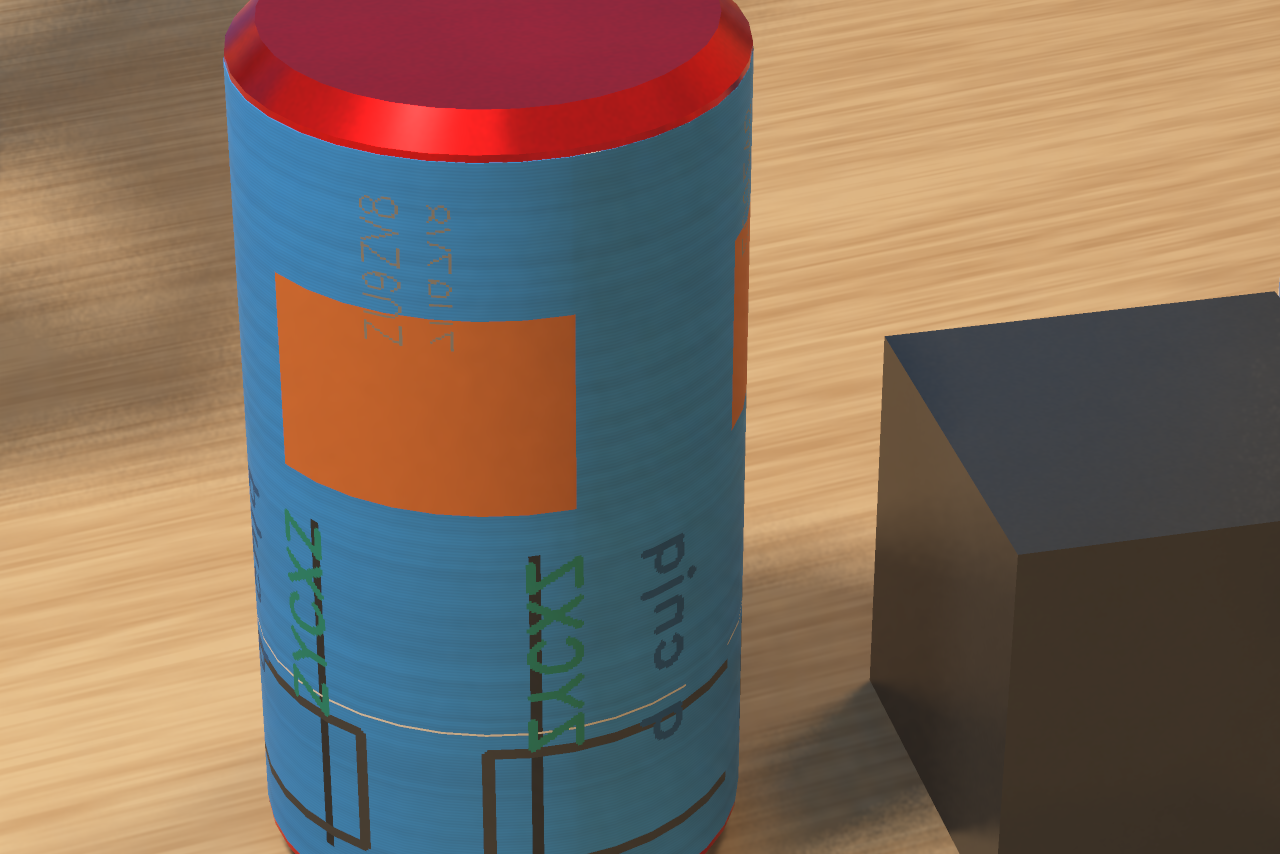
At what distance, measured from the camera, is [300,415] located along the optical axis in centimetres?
45.2

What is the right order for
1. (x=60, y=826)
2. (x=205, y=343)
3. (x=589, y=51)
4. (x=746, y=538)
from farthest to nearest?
(x=205, y=343) → (x=746, y=538) → (x=60, y=826) → (x=589, y=51)

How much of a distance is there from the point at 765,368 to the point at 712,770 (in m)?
0.14

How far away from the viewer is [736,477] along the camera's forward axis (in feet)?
1.55

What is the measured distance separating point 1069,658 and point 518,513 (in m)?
0.08

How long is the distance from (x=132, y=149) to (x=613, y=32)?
0.868 ft

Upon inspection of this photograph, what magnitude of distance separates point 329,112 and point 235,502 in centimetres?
16.2

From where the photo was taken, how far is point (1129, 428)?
0.49 metres

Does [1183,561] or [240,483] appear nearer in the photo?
[1183,561]

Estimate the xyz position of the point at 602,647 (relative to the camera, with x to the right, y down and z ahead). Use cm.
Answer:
(-0.5, 2.8, 46.1)

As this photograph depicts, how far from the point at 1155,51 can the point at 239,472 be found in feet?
0.78

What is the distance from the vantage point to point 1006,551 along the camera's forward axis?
1.519ft

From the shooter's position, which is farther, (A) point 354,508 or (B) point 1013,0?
(B) point 1013,0

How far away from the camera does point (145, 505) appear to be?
57.9 cm

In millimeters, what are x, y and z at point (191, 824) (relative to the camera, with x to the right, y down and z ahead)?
(-63, 56, 506)

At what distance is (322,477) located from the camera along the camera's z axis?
453mm

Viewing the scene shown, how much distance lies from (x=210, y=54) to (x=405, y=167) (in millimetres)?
312

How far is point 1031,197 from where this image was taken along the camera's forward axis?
67.4cm

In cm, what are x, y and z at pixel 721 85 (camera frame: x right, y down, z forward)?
(1.0, -4.1, 43.8)

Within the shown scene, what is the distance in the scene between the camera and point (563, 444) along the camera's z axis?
44.4 cm

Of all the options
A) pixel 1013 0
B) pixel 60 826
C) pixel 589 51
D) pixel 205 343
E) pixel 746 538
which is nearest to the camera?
pixel 589 51

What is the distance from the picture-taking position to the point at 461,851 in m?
0.47
